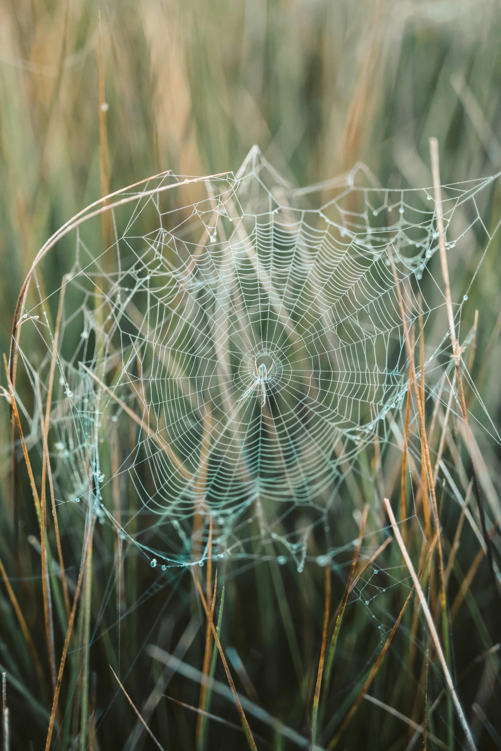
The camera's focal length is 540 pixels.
Hey, which is nearer the camera, the golden grass stalk seen at column 428, row 471 or the spot at pixel column 419, row 166?
=> the golden grass stalk seen at column 428, row 471
Kindly provide the distance between the dry brown grass stalk seen at column 104, row 148 and the grass blade seen at column 342, row 610.
=> My estimate is 25.1 cm.
Compare the grass blade seen at column 342, row 610 with the dry brown grass stalk seen at column 104, row 148: which one is closer to the camera?
=> Looks like the grass blade.
Let me know the depth of the spot at pixel column 489, row 444.
=> It's 31.1 cm away.
What's the 3D distance the golden grass stalk seen at column 428, row 471 to the spot at pixel column 419, row 166?
=> Close to 21.1 cm.
What's the distance to the spot at pixel column 27, row 44 from the camera position?
=> Close to 32.9 cm.
